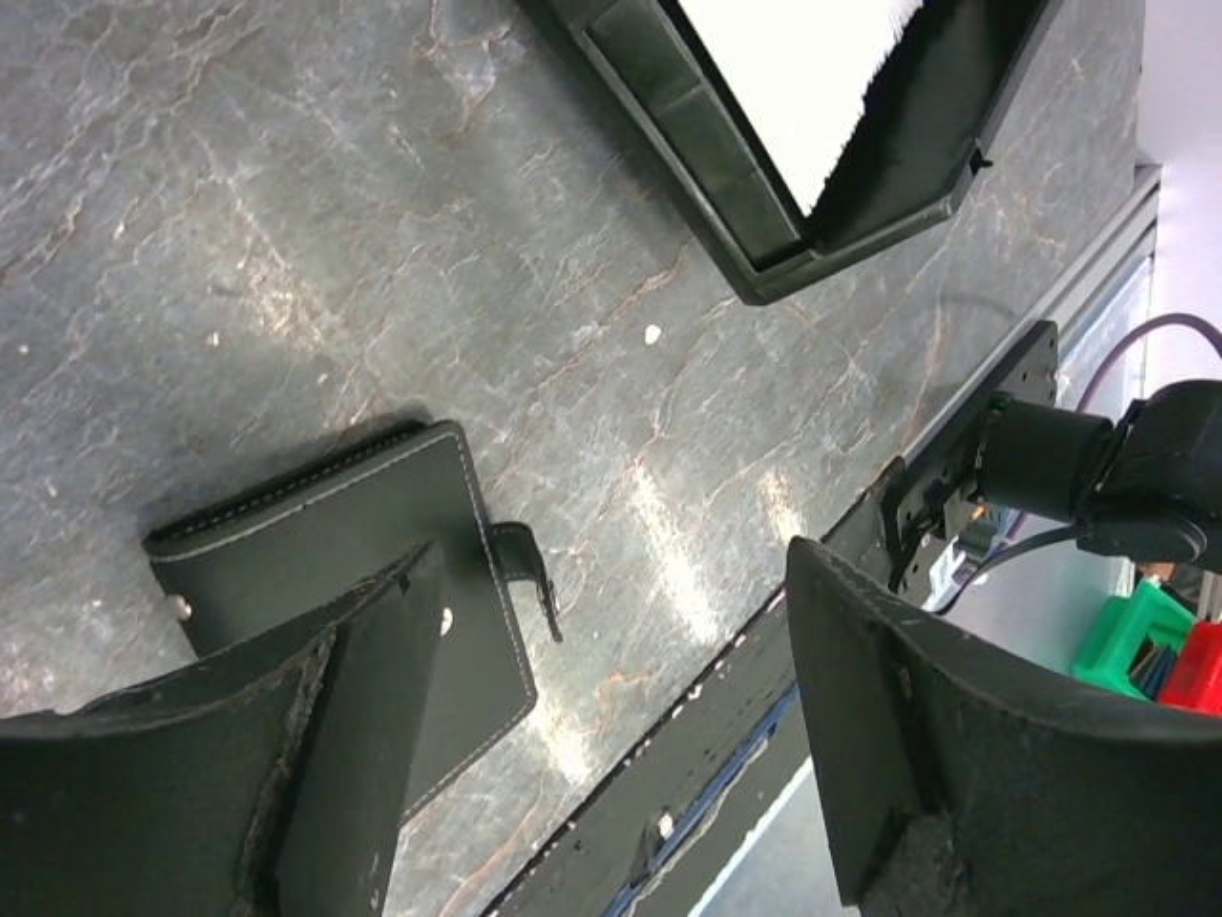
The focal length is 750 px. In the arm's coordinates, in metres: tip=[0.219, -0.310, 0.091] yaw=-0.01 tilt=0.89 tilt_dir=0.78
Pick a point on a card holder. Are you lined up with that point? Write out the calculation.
Card holder: pixel (337, 574)
Spot straight below the gripper: (440, 479)
Error right in the image: about -0.031 m
Error up in the image: about -0.017 m
Image right, in the arm's axes = (cos(yaw), sin(yaw)) = (cos(-0.01), sin(-0.01)) = (1.000, -0.010)
Image up, in the arm's axes = (-sin(yaw), cos(yaw)) = (0.010, 1.000)
Move = error right * image right + error up * image up = -0.031 * (1.000, -0.010) + (-0.017) * (0.010, 1.000) = (-0.031, -0.017) m
Goal = tip + move = (0.219, -0.310) + (-0.031, -0.017) = (0.188, -0.327) m
Distance to move = sqrt((-0.031)^2 + (-0.017)^2) = 0.035 m
Lined up (within 0.02 m)? 0.035 >= 0.02, so no
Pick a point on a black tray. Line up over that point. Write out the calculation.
Black tray: pixel (659, 107)
Spot straight below the gripper: (440, 479)
Error right in the image: about 0.056 m
Error up in the image: about 0.095 m
Image right, in the arm's axes = (cos(yaw), sin(yaw)) = (cos(-0.01), sin(-0.01)) = (1.000, -0.010)
Image up, in the arm's axes = (-sin(yaw), cos(yaw)) = (0.010, 1.000)
Move = error right * image right + error up * image up = 0.056 * (1.000, -0.010) + 0.095 * (0.010, 1.000) = (0.057, 0.094) m
Goal = tip + move = (0.219, -0.310) + (0.057, 0.094) = (0.276, -0.216) m
Distance to move = sqrt(0.057^2 + 0.094^2) = 0.110 m
Lined up already (within 0.02 m)? 0.110 >= 0.02, so no
